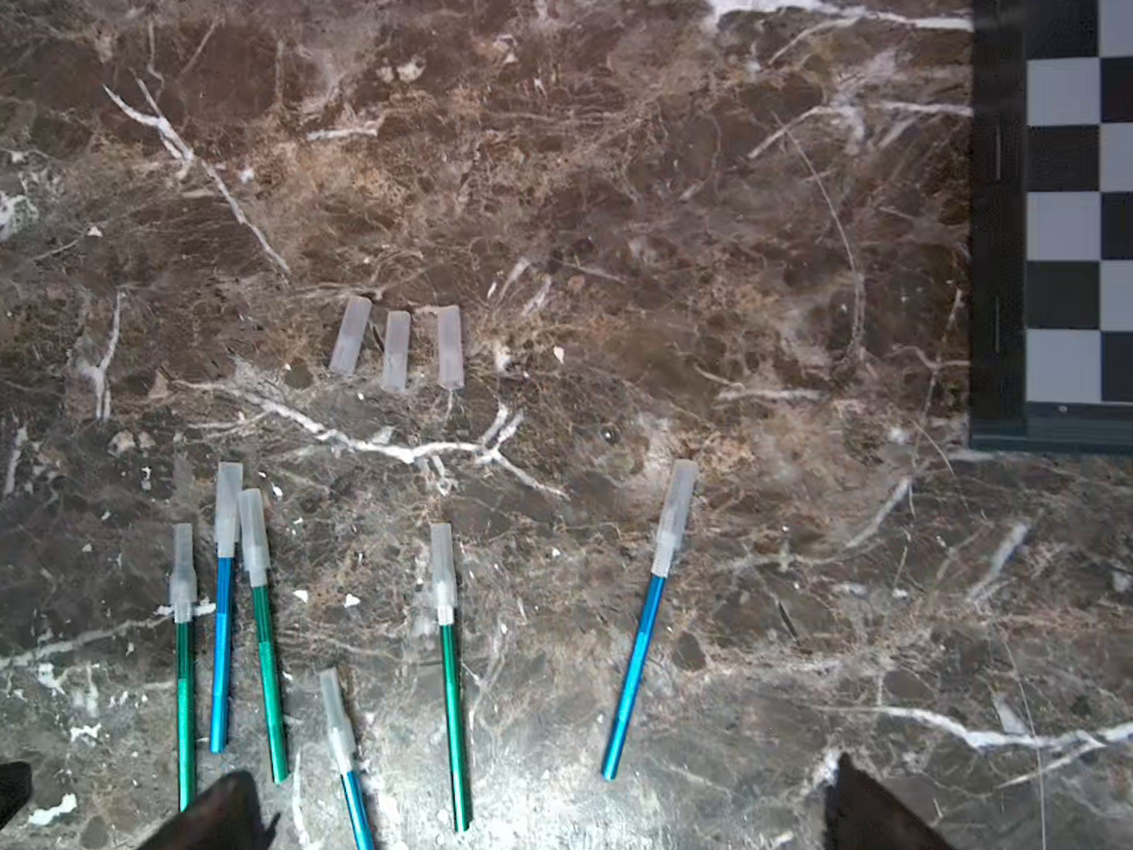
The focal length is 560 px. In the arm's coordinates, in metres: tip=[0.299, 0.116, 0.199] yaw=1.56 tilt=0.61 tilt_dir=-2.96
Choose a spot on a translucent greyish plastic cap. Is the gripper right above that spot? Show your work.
Translucent greyish plastic cap: pixel (348, 342)
Where the gripper would land: (590, 643)
Error right in the picture ≈ -0.128 m
Error up in the picture ≈ 0.145 m
Picture right, in the arm's axes = (cos(yaw), sin(yaw)) = (cos(1.56), sin(1.56)) = (0.011, 1.000)
Picture up, in the arm's axes = (-sin(yaw), cos(yaw)) = (-1.000, 0.011)
Move = error right * picture right + error up * picture up = -0.128 * (0.011, 1.000) + 0.145 * (-1.000, 0.011) = (-0.146, -0.126) m
Goal = tip + move = (0.299, 0.116) + (-0.146, -0.126) = (0.153, -0.010) m
Length of the move = sqrt((-0.146)^2 + (-0.126)^2) = 0.193 m
Lined up (within 0.02 m)? 0.193 >= 0.02, so no
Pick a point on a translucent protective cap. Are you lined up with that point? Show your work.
Translucent protective cap: pixel (682, 484)
Where the gripper would land: (590, 643)
Error right in the picture ≈ 0.045 m
Error up in the picture ≈ 0.073 m
Picture right, in the arm's axes = (cos(yaw), sin(yaw)) = (cos(1.56), sin(1.56)) = (0.011, 1.000)
Picture up, in the arm's axes = (-sin(yaw), cos(yaw)) = (-1.000, 0.011)
Move = error right * picture right + error up * picture up = 0.045 * (0.011, 1.000) + 0.073 * (-1.000, 0.011) = (-0.073, 0.046) m
Goal = tip + move = (0.299, 0.116) + (-0.073, 0.046) = (0.226, 0.162) m
Length of the move = sqrt((-0.073)^2 + 0.046^2) = 0.086 m
Lined up (within 0.02 m)? 0.086 >= 0.02, so no
